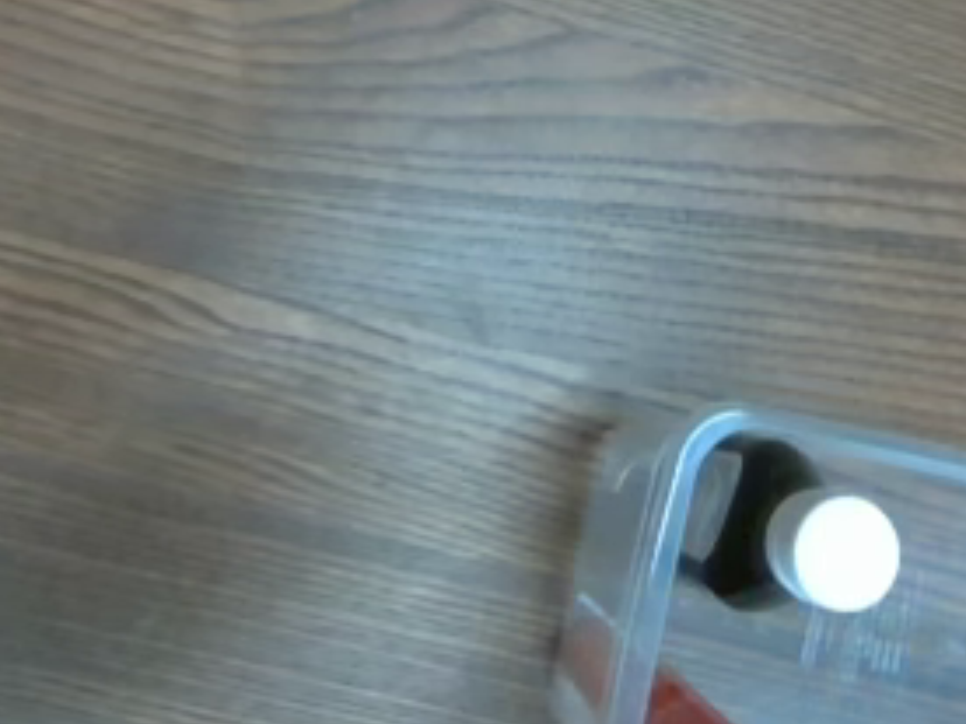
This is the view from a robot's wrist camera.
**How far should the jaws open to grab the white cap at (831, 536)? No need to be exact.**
3 centimetres.

